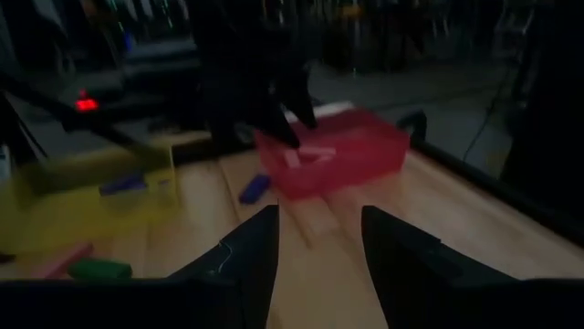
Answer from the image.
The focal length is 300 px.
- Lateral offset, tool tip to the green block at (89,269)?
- 26.9 centimeters to the left
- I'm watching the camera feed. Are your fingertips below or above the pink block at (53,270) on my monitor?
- above
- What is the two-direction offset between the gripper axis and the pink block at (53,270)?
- 32.0 centimeters to the left, 20.1 centimeters down
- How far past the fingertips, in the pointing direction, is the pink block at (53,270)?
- approx. 20.9 centimeters
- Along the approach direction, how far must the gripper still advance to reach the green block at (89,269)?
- approx. 20.4 centimeters
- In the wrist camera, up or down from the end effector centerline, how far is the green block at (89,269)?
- 19.6 centimeters down
